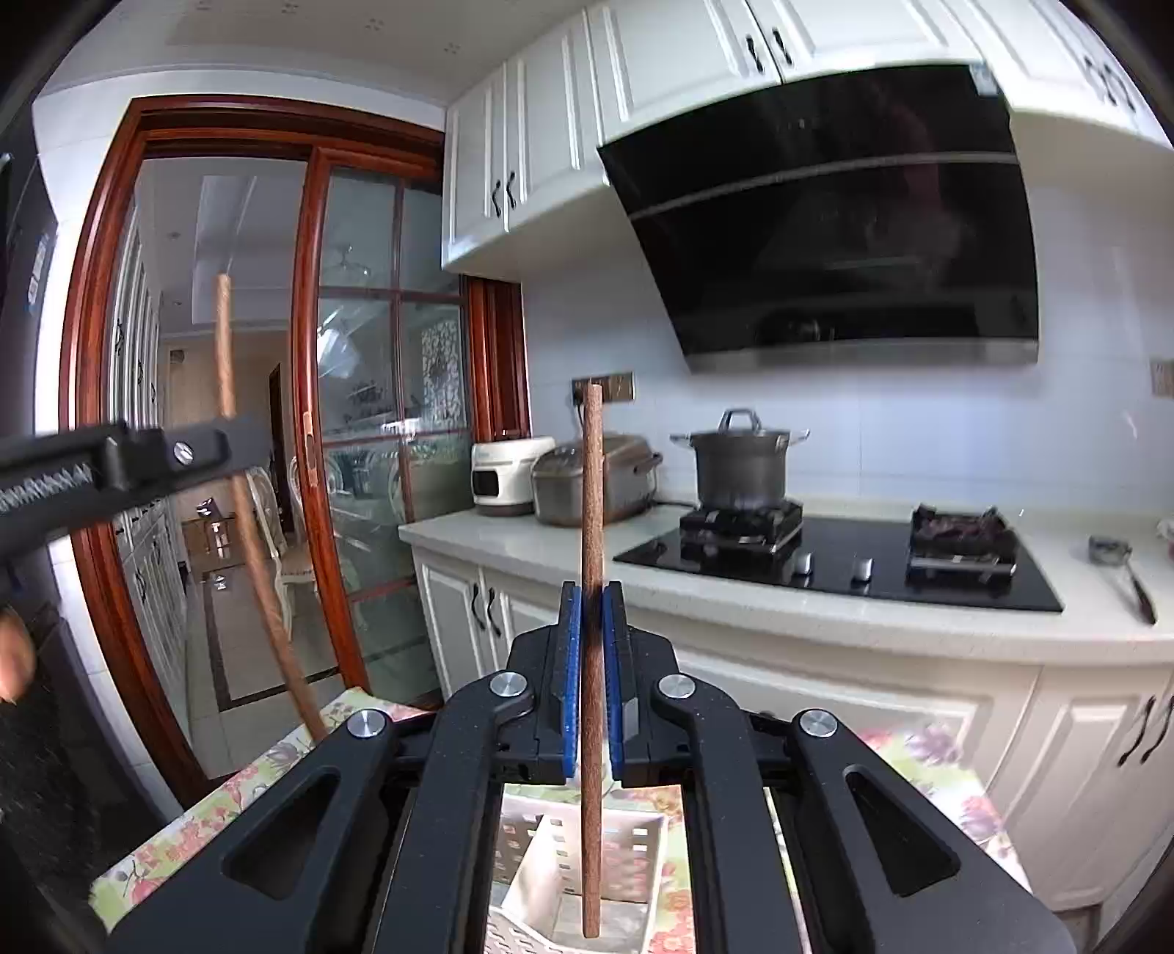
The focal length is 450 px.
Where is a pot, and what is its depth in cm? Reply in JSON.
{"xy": [739, 461], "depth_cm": 82.8}
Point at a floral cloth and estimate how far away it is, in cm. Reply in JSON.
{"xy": [927, 756], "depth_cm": 32.4}
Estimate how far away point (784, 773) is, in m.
0.061
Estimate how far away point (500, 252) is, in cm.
129.2
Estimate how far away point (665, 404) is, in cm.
132.1
